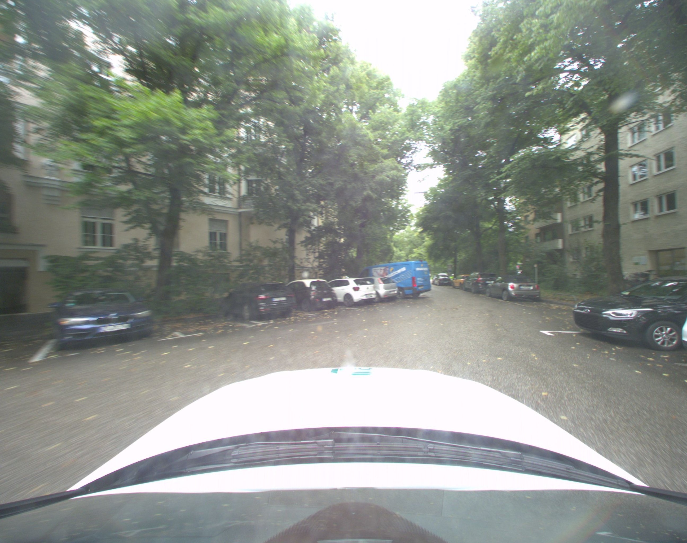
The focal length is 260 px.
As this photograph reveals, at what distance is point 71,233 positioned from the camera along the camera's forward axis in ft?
43.7

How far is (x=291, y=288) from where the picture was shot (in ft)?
32.0

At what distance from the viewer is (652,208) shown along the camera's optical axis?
706 inches

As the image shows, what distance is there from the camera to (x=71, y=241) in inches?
523

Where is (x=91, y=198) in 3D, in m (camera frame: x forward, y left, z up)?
(6.75, 6.74, 1.86)

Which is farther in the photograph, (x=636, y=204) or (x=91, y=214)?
(x=636, y=204)

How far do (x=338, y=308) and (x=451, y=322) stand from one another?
5.62 metres

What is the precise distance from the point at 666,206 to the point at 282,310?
29.0m

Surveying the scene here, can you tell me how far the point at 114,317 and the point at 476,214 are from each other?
2822 cm

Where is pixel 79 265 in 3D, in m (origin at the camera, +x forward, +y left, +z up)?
(8.92, 9.32, 0.14)

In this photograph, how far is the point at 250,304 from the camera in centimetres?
919

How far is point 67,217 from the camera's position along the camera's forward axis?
13.2 m

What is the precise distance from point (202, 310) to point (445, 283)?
29383 millimetres

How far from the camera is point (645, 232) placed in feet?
60.7

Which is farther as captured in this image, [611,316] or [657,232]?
[657,232]

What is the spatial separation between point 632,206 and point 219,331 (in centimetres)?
2867

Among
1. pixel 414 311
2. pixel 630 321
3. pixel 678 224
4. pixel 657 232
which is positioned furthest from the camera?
pixel 657 232

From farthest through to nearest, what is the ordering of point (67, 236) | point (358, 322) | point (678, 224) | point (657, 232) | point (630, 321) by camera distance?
1. point (657, 232)
2. point (678, 224)
3. point (67, 236)
4. point (358, 322)
5. point (630, 321)

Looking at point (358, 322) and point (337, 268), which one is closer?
point (358, 322)

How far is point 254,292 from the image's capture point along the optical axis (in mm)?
9514

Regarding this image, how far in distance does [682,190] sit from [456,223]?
15138mm

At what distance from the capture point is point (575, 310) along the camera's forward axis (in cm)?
641

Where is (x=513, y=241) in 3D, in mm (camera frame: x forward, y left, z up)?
(32675, -21020, 3569)
